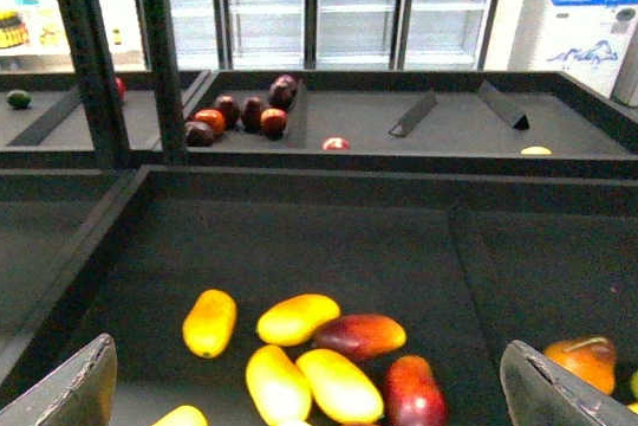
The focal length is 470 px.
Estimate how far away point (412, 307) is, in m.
0.704
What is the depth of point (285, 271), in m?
0.782
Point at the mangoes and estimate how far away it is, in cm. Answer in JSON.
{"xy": [299, 386], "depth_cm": 53.3}
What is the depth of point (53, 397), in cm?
7.7
